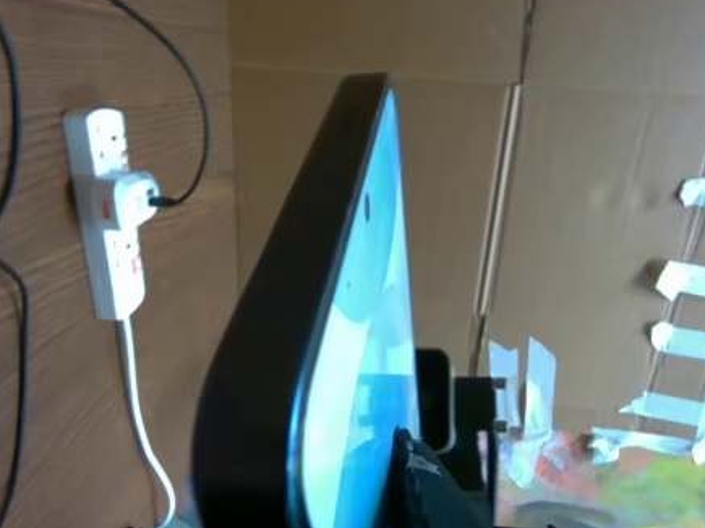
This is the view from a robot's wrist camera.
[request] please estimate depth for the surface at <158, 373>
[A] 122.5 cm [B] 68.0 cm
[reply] B
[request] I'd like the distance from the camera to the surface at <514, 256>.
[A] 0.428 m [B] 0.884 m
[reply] B
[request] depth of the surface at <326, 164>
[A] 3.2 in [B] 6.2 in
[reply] A
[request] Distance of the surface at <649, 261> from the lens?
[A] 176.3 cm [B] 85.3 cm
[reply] B
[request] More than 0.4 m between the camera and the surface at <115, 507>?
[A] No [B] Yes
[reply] B
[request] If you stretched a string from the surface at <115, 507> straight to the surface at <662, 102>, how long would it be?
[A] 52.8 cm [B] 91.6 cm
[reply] B
